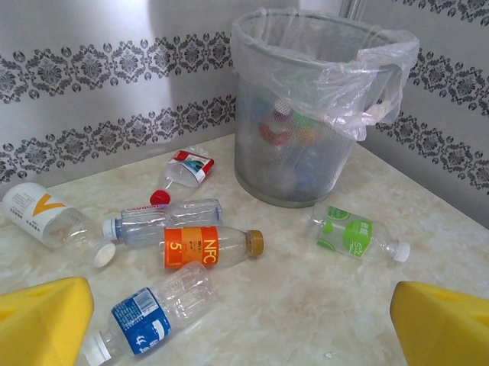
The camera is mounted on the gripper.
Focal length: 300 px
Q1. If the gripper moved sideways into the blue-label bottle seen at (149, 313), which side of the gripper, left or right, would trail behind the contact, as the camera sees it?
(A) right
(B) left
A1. (A) right

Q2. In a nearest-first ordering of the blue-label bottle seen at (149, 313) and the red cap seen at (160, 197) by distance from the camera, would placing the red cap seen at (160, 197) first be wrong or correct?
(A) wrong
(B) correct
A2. (A) wrong

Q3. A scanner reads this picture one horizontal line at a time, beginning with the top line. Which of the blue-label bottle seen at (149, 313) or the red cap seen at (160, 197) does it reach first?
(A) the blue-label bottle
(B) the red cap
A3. (B) the red cap

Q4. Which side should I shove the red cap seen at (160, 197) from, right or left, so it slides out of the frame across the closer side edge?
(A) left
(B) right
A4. (B) right

